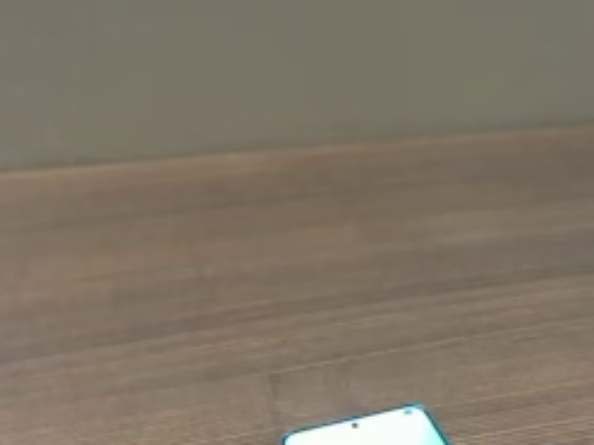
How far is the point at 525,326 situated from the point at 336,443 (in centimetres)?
14.4

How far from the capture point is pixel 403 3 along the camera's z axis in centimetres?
60.8

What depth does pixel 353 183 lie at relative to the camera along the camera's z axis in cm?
58.2

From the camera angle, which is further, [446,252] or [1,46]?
[1,46]

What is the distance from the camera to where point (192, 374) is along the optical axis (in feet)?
1.273

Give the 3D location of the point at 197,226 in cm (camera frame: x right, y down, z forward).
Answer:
(-6.7, 0.3, 52.6)

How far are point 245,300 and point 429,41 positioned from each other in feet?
0.972

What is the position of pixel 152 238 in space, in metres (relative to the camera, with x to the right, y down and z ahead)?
(-0.095, 0.010, 0.509)

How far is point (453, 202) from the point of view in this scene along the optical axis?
0.554 meters

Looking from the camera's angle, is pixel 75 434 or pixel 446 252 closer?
pixel 75 434

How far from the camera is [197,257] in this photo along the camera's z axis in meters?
0.488

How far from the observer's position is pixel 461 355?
401 mm

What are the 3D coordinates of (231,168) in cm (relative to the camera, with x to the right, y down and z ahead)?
(-5.1, -4.1, 60.4)

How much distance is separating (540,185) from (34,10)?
0.387 meters

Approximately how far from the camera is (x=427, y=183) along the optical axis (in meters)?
0.582

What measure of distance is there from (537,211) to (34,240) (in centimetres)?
34.2

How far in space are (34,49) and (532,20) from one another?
15.45 inches

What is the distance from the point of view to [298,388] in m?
0.379

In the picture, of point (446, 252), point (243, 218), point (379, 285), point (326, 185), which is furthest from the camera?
point (326, 185)

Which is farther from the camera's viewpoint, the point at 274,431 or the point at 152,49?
the point at 152,49

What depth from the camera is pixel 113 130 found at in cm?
60.7

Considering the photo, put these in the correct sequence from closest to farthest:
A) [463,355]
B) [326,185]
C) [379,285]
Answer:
[463,355], [379,285], [326,185]

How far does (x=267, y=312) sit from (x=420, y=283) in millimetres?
95
